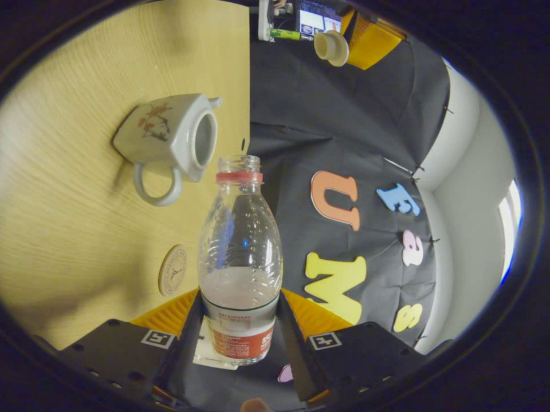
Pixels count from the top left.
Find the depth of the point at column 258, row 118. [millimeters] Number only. 1037
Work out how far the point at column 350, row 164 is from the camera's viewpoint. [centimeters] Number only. 112.6
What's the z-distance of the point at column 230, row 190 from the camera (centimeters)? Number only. 10.5
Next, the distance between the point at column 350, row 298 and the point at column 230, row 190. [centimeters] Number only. 81.5
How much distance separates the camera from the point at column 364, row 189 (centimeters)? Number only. 105.1
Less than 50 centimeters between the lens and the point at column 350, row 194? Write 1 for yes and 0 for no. 0
